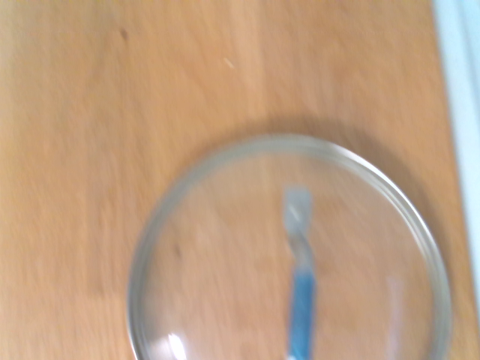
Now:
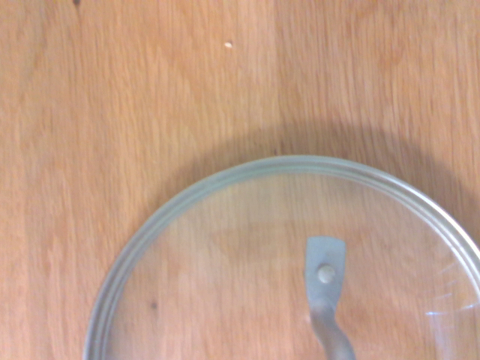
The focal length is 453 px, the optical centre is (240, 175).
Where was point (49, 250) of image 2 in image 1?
[103, 210]
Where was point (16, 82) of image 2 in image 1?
[81, 92]
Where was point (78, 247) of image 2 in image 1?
[123, 208]
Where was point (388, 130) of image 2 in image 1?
[344, 123]
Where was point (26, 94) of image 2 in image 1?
[88, 101]
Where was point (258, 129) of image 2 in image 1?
[252, 123]
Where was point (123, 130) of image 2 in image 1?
[156, 125]
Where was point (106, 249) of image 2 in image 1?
[144, 209]
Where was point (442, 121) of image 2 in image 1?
[383, 116]
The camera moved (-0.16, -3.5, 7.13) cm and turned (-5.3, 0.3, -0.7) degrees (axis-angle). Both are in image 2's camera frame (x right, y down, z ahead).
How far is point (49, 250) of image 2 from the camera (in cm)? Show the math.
Same point in image 1: (103, 210)
Lens distortion: small
Corrected for the turn = (103, 210) rotated by (5.3, -0.3, 0.7) degrees = (101, 166)
Disparity in y = 166 − 250 = -84 px
Pixels from centre = 166 − 175 = -9 px
Depth = (focal length × move down − pixels from centre × move ahead) / disparity = (453 × (-3.5) − (-9) × 7.13) / (-84) = (-1585.5 − (-64.17)) / (-84) = -1521.33 / (-84) = 18.1 cm
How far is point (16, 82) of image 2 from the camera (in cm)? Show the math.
Same point in image 1: (81, 92)
Lens distortion: small
Corrected for the turn = (81, 92) rotated by (5.3, -0.3, 0.7) degrees = (76, 46)
Disparity in x = 76 − 16 = 60 px
Pixels from centre = 76 − 240 = -164 px
Depth = (focal length × move right − pixels from centre × move ahead) / disparity = (453 × (-0.16) − (-164) × 7.13) / 60 = (-72.48 − (-1169.32)) / 60 = 1096.84 / 60 = 18.3 cm
